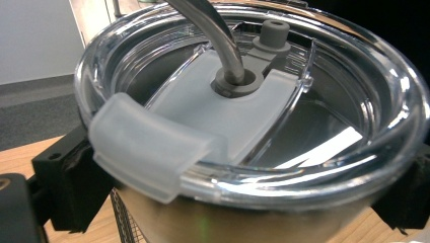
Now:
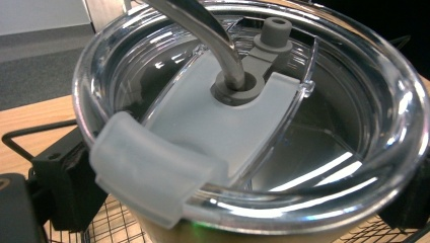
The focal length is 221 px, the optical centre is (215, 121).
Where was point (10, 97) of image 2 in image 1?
[14, 138]
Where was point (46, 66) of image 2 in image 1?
[49, 109]
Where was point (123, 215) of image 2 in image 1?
hidden
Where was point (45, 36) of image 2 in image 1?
[49, 83]
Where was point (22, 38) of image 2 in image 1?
[28, 85]
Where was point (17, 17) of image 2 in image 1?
[27, 68]
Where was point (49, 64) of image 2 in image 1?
[52, 107]
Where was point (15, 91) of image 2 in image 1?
[19, 132]
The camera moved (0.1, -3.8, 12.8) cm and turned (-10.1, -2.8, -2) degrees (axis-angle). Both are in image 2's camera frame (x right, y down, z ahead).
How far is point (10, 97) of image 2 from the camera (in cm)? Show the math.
Same point in image 1: (14, 138)
Lens distortion: small
Corrected for the turn = (14, 138) rotated by (10.1, 2.8, 2) degrees = (32, 92)
Parallax in x = 32 - 10 = 22 px
Pixels from centre = 32 - 215 = -183 px
Depth = (focal length * move right - pixels from centre * move ahead) / parallax = (221 * 0.1 - (-183) * 12.8) / 22 = (22.1 - (-2342.4)) / 22 = 2364.5 / 22 = 107.5 cm
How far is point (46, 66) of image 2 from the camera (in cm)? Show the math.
Same point in image 1: (49, 109)
Lens distortion: small
Corrected for the turn = (49, 109) rotated by (10.1, 2.8, 2) degrees = (62, 65)
Parallax in x = 62 - 46 = 16 px
Pixels from centre = 62 - 215 = -153 px
Depth = (focal length * move right - pixels from centre * move ahead) / parallax = (221 * 0.1 - (-153) * 12.8) / 16 = (22.1 - (-1958.4)) / 16 = 1980.5 / 16 = 123.8 cm
